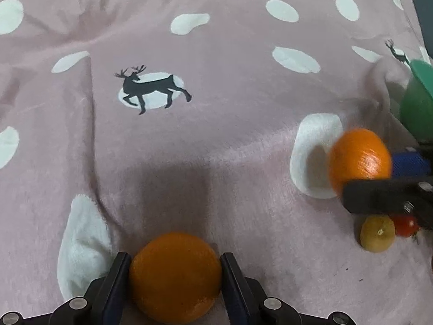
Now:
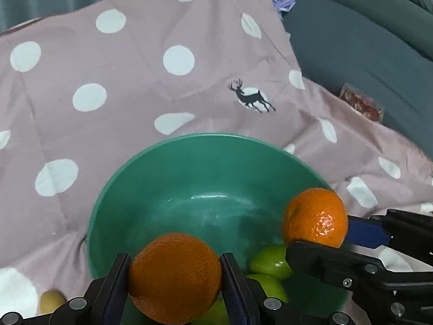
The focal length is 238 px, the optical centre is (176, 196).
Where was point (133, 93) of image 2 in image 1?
[318, 20]
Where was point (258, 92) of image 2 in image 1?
[404, 55]
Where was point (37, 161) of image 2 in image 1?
[262, 43]
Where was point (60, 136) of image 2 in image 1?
[273, 31]
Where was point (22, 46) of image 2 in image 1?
out of view
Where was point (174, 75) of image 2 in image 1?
[346, 18]
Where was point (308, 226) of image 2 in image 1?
moved
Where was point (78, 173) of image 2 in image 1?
[318, 63]
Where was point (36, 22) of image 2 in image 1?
out of view
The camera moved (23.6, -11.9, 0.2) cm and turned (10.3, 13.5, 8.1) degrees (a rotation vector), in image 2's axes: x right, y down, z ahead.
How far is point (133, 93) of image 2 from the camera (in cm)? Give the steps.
Match in image 1: (318, 20)
Lens distortion: too large to triangulate
Estimated depth ≈ 42.7 cm
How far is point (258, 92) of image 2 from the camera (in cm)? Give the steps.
Match in image 1: (404, 55)
Lens distortion: too large to triangulate
Estimated depth ≈ 45.5 cm
